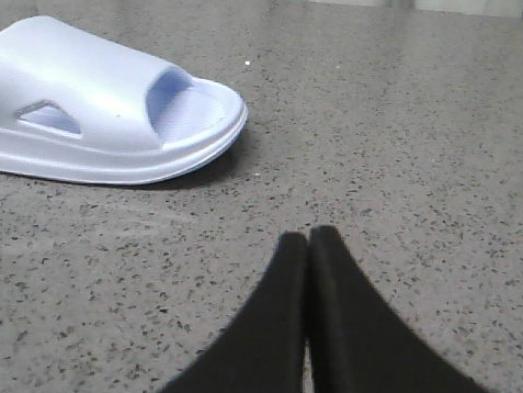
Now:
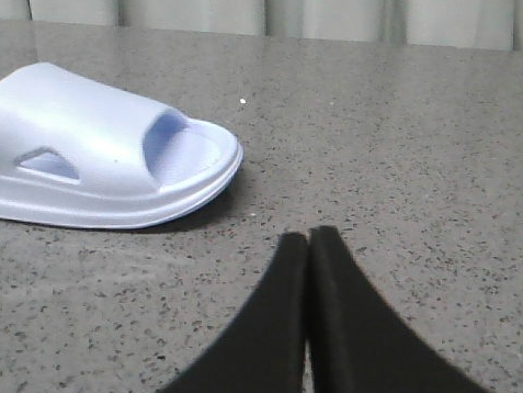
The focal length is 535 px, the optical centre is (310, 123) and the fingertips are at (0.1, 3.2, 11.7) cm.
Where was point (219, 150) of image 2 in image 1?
[223, 109]
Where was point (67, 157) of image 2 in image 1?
[69, 111]
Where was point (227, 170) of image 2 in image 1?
[231, 130]
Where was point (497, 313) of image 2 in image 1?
[503, 276]
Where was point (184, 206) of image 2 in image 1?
[188, 164]
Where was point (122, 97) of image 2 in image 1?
[125, 53]
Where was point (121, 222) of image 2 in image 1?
[123, 178]
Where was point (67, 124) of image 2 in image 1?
[69, 79]
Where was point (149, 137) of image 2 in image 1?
[152, 94]
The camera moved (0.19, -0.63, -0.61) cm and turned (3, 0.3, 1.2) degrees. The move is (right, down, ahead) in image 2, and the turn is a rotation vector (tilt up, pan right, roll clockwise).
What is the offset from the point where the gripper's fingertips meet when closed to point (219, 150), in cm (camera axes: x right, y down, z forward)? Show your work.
Match in image 1: (223, 109)
Lens distortion: small, but there's too little parallax to triangulate reliably
Depth by eye ≈ 29.8 cm
Right of the camera = (x − centre x) × depth / focal length = (219 − 310) × 29.8 / 535 = -5.1 cm
Down from the camera = (y − centre y) × depth / focal length = (150 − 123) × 29.8 / 535 = 1.5 cm
Offset = (right, down, depth) − fingertips = (-5.1, 1.5, 29.8) − (0.1, 3.2, 11.7) = (-5.2, -1.7, 18.1) cm
Between the fingers? no
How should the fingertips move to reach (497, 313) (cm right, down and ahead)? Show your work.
Match in image 1: (503, 276)
Lens distortion: small, but there's too little parallax to triangulate reliably
Depth by eye ≈ 23.3 cm
Right of the camera = (x − centre x) × depth / focal length = (497 − 310) × 23.3 / 535 = 8.1 cm
Down from the camera = (y − centre y) × depth / focal length = (313 − 123) × 23.3 / 535 = 8.3 cm
Offset = (right, down, depth) − fingertips = (8.1, 8.3, 23.3) − (0.1, 3.2, 11.7) = (8.0, 5.1, 11.6) cm
Between the fingers? no
